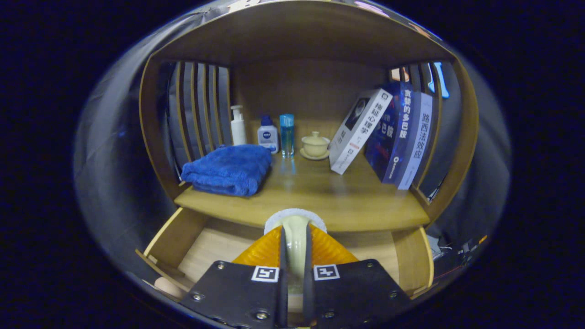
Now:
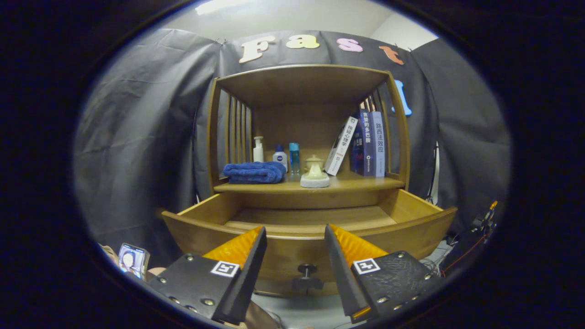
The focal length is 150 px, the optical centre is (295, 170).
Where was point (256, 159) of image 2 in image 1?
[235, 137]
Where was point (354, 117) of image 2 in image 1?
[388, 91]
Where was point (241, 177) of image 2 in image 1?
[203, 186]
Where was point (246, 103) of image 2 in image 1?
[217, 62]
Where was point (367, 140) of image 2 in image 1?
[402, 135]
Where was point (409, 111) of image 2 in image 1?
[445, 94]
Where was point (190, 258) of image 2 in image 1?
on the gripper
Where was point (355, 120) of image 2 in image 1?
[389, 97]
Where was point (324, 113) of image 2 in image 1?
[338, 72]
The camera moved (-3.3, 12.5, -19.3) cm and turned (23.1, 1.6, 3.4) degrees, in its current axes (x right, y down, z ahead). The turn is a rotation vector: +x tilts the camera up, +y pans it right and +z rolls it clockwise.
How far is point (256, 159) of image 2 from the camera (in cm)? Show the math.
Same point in image 1: (235, 137)
Lens distortion: too large to triangulate
Depth ≈ 62.9 cm
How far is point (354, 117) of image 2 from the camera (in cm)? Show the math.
Same point in image 1: (388, 91)
Lens distortion: too large to triangulate
Depth ≈ 51.3 cm
